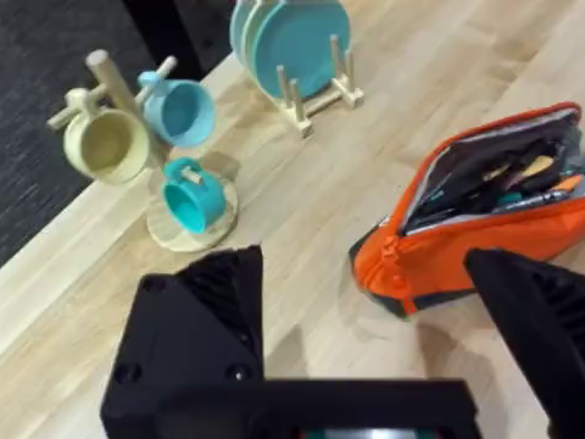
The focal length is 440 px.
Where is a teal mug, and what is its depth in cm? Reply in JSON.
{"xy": [195, 199], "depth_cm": 38.4}
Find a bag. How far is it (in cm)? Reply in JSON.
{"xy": [406, 256], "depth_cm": 32.8}
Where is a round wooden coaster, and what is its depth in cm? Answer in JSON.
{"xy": [171, 235], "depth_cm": 46.4}
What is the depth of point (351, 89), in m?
0.492
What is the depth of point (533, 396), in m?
0.340
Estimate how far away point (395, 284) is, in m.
0.336
